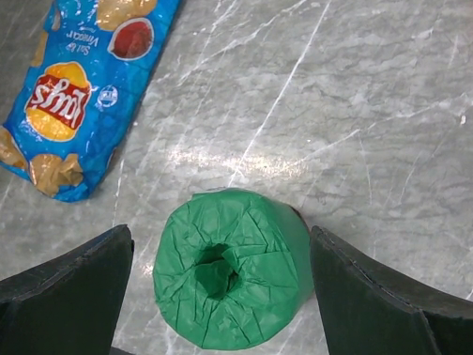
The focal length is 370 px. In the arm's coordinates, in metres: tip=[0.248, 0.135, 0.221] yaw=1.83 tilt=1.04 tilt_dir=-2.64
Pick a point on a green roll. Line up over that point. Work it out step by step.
Green roll: at (249, 297)
Where the gripper would land: (287, 234)
Offset right in the image ≈ -0.023 m
Offset up in the image ≈ -0.041 m
Image right, in the arm's axes = (cos(yaw), sin(yaw)) = (cos(1.83), sin(1.83)) = (-0.256, 0.967)
Image up, in the arm's axes = (-sin(yaw), cos(yaw)) = (-0.967, -0.256)
Move = offset right × image right + offset up × image up = -0.023 × (-0.256, 0.967) + (-0.041) × (-0.967, -0.256) = (0.046, -0.012) m
Goal = tip + move = (0.248, 0.135) + (0.046, -0.012) = (0.294, 0.123) m
Distance to move = √(0.046² + (-0.012)²) = 0.048 m
Lined up before moving (within 0.02 m)? 0.048 ≥ 0.02, so no
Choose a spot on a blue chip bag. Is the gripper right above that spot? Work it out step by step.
Blue chip bag: at (109, 20)
Where the gripper would land: (287, 234)
Offset right in the image ≈ -0.229 m
Offset up in the image ≈ 0.248 m
Image right, in the arm's axes = (cos(yaw), sin(yaw)) = (cos(1.83), sin(1.83)) = (-0.256, 0.967)
Image up, in the arm's axes = (-sin(yaw), cos(yaw)) = (-0.967, -0.256)
Move = offset right × image right + offset up × image up = -0.229 × (-0.256, 0.967) + 0.248 × (-0.967, -0.256) = (-0.181, -0.285) m
Goal = tip + move = (0.248, 0.135) + (-0.181, -0.285) = (0.067, -0.150) m
Distance to move = √((-0.181)² + (-0.285)²) = 0.338 m
Lined up (within 0.02 m)? 0.338 ≥ 0.02, so no
